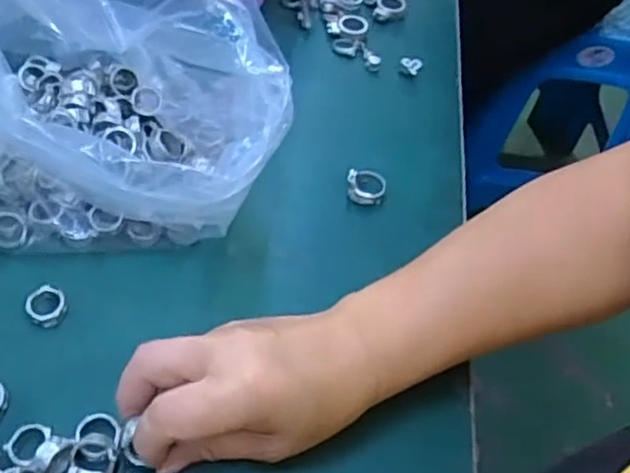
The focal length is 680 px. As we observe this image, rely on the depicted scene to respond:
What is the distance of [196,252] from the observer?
0.417 m

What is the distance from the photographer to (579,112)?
5.064 ft

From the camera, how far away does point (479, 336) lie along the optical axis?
0.351 metres

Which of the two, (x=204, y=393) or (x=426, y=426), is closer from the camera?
(x=204, y=393)

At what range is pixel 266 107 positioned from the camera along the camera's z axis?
0.367 metres

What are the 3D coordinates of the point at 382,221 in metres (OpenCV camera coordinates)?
(0.045, -0.010, 0.455)

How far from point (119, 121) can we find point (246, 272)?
0.431 ft

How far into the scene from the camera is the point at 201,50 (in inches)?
16.48

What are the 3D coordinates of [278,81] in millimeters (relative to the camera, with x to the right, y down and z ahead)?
(-21, -87, 379)

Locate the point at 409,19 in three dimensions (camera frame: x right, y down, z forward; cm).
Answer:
(8.2, -19.0, 58.9)

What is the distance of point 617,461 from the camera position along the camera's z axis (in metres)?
0.393

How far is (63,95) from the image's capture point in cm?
43.2

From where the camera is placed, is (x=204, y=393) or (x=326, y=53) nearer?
(x=204, y=393)

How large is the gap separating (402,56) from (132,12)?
0.228 m

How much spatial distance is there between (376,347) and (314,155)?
0.599ft

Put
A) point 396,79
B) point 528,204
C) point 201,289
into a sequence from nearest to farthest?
point 528,204, point 201,289, point 396,79

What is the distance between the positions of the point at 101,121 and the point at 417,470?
0.931 feet

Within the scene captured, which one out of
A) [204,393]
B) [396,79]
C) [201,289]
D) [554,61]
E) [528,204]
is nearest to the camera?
[204,393]

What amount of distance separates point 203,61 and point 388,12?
230mm

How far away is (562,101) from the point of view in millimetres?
1516

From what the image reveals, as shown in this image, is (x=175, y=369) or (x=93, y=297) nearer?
(x=175, y=369)

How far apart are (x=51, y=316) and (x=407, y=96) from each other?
1.033 feet

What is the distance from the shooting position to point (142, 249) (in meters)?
0.413
